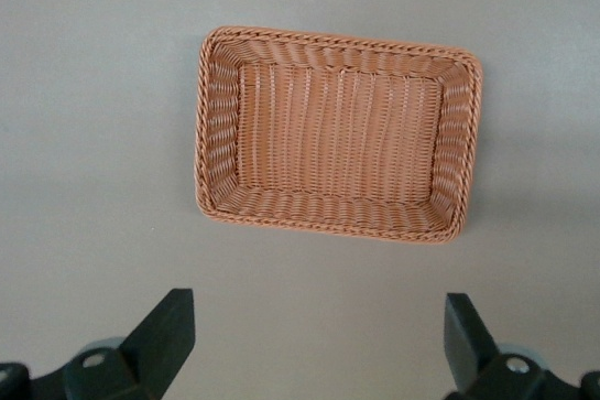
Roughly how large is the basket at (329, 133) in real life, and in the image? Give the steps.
Actual size ≈ 34.4 cm
Opposite edges: (197, 120), (474, 149)
Size in the image = √((474 − 197)² + (149 − 120)²) = 279 px
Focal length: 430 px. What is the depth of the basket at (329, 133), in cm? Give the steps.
Distance from the camera = focal length × actual size ÷ size in the image = 430 × 34.4 ÷ 279 = 53.0 cm
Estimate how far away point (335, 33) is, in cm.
57.1
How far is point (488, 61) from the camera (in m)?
0.571
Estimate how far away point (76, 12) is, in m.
0.574
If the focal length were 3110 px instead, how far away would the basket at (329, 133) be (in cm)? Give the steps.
Distance from the camera = focal length × actual size ÷ size in the image = 3110 × 34.4 ÷ 279 = 383.5 cm
